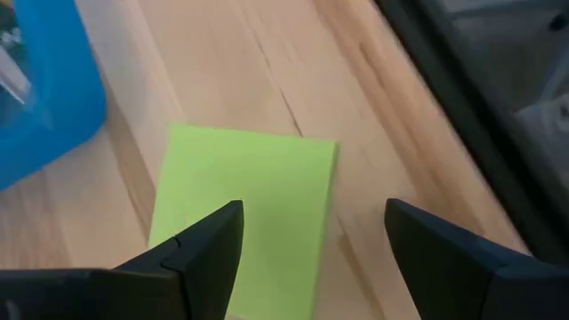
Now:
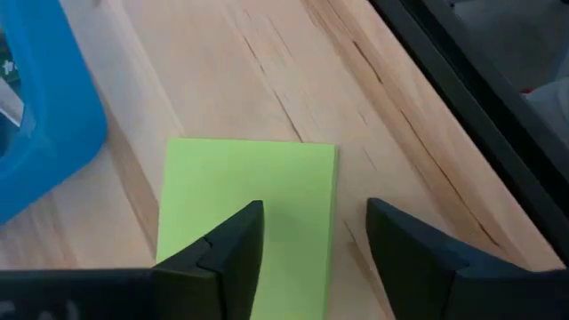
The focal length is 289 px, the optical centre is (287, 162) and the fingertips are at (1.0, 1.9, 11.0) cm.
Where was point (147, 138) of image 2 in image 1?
[148, 123]
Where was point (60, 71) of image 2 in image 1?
[66, 50]
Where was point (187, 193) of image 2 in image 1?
[184, 181]
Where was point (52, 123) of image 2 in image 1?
[54, 99]
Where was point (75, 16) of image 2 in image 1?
out of view
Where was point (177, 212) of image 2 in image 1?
[173, 200]
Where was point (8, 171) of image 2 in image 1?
[7, 140]
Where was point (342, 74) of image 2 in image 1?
[346, 74]
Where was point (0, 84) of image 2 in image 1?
[0, 53]
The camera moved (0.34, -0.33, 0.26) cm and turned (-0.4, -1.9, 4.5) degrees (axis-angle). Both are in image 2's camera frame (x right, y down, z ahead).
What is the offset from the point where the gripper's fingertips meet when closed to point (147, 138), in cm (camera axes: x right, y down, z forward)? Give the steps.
Same point in image 1: (148, 123)
Lens distortion: small
With the camera's turn undone = (148, 123) rotated by (0.4, 1.9, -4.5) degrees = (157, 132)
Parallax in x = 157 - 147 = 10 px
Pixels from centre = 157 - 287 = -130 px
Depth = (focal length * move right - pixels from centre * move ahead) / parallax = (289 * 0.34 - (-130) * 0.26) / 10 = (98.26 - (-33.8)) / 10 = 132.06 / 10 = 13.2 cm
Right of the camera = (x - centre x) * depth / focal length = (147 - 287) * 13.2 / 289 = -6.4 cm
Down from the camera = (y - centre y) * depth / focal length = (138 - 162) * 13.2 / 289 = -1.1 cm
From the fingertips = (right, down, depth) - fingertips = (-6.4, -1.1, 13.2) - (1.0, 1.9, 11.0) = (-7.4, -3.0, 2.2) cm
Is that point where the fingertips would close? no
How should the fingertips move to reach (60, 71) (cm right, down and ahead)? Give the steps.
Same point in image 1: (66, 50)
Lens distortion: small
With the camera's turn undone = (66, 50) rotated by (0.4, 1.9, -4.5) degrees = (72, 67)
Parallax in x = 72 - 60 = 12 px
Pixels from centre = 72 - 287 = -215 px
Depth = (focal length * move right - pixels from centre * move ahead) / parallax = (289 * 0.34 - (-215) * 0.26) / 12 = (98.26 - (-55.9)) / 12 = 154.16 / 12 = 12.8 cm
Right of the camera ~ -10.2 cm
Down from the camera ~ -4.1 cm
From the fingertips = (right, down, depth) - fingertips = (-10.2, -4.1, 12.8) - (1.0, 1.9, 11.0) = (-11.2, -6.0, 1.8) cm
Is that point where the fingertips would close? no
